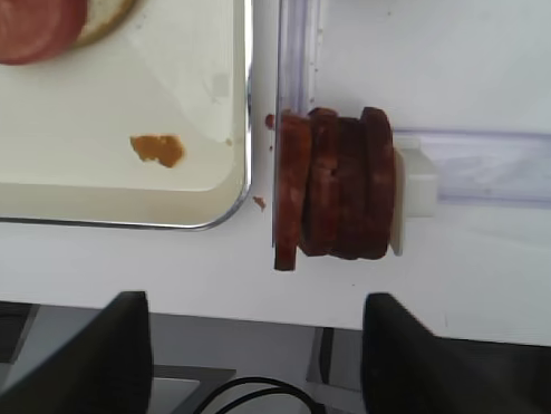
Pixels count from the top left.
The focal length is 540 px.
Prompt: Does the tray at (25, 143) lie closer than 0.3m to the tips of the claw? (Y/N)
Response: Y

